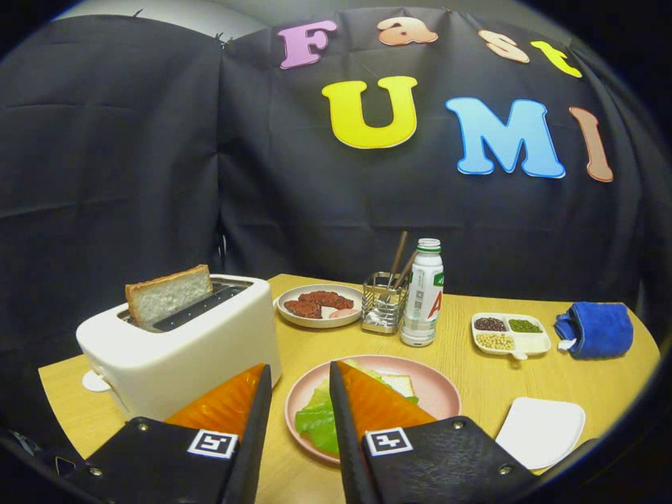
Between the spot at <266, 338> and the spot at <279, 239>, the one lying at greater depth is the spot at <279, 239>.
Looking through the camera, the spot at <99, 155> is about 51.1 centimeters away.
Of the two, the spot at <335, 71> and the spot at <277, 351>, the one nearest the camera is the spot at <277, 351>.
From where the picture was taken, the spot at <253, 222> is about 96.2 centimeters away.
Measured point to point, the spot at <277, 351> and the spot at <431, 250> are 28.3 centimeters apart.
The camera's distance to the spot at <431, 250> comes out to 39.8 centimeters.
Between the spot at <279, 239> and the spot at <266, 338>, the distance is 68.4 centimeters.
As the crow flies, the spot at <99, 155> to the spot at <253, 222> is 64.1 centimeters.
